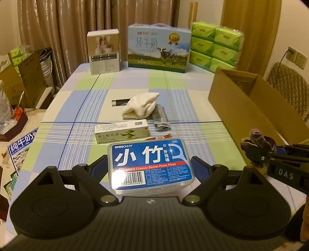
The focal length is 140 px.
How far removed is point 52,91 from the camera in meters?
1.312

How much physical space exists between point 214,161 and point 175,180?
236 mm

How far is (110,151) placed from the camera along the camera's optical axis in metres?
0.139

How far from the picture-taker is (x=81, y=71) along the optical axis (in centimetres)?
61.6

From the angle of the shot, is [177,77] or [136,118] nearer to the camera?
[136,118]

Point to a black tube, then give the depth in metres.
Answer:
(120, 101), 0.445 metres

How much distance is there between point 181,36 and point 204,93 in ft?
0.885

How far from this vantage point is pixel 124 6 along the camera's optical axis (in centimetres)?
106.6

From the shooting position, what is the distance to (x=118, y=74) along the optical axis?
0.602m

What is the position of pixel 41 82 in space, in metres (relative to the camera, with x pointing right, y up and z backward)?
(-1.025, 0.375, -1.024)

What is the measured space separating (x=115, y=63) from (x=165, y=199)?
24.61 inches

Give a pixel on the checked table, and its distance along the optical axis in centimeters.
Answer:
(174, 85), 55.8 centimeters

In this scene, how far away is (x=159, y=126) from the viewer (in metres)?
0.381

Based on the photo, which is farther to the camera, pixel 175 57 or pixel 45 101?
pixel 45 101

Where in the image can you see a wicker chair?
[290,87]

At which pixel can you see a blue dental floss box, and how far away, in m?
(150, 164), 0.133 m

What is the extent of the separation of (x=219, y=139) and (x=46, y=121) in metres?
0.521

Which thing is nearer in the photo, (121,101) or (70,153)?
(70,153)

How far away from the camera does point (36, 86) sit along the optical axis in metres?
0.927

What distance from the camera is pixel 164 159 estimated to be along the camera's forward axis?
0.450 feet

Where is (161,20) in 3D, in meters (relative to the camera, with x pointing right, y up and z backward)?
(0.115, 1.065, -1.222)
